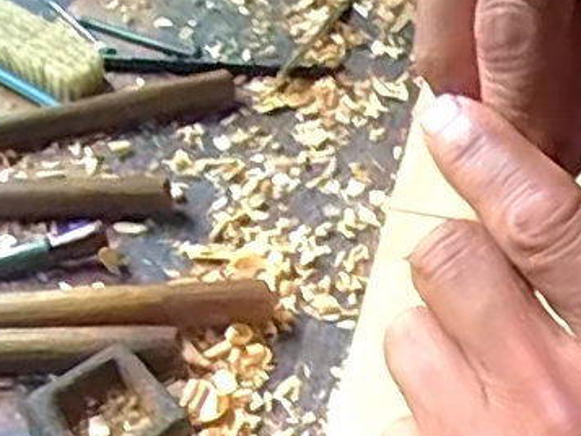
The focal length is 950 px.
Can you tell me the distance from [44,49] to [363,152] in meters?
0.17

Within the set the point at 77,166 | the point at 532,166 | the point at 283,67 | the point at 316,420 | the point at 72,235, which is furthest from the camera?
the point at 283,67

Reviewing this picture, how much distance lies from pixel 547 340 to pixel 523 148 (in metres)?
0.05

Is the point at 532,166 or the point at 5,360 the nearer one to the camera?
the point at 532,166

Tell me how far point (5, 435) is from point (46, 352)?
36 mm

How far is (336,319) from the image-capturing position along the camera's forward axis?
0.41 m

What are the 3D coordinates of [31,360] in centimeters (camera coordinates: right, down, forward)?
(-10.3, 5.6, 37.1)

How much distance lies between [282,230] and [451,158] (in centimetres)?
22.3

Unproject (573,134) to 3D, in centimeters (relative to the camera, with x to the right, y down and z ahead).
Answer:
(7.2, -2.1, 24.7)

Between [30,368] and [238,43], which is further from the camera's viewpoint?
[238,43]

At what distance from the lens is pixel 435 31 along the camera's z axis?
0.858 ft

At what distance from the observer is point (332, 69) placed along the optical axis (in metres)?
0.55

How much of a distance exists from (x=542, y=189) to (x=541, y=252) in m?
0.01

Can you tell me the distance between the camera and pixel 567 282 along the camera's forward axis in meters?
0.20

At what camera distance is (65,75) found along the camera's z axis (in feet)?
1.62

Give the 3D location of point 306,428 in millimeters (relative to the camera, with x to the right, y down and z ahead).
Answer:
(6, 81, 364)

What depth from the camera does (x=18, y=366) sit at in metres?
0.37

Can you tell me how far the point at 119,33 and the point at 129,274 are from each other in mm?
200

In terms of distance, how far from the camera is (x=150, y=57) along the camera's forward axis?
546 mm

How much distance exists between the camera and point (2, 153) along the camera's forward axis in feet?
1.56

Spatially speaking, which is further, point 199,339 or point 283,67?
point 283,67

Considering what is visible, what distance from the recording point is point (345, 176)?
1.580 feet

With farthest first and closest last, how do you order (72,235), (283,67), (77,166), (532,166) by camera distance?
(283,67) → (77,166) → (72,235) → (532,166)
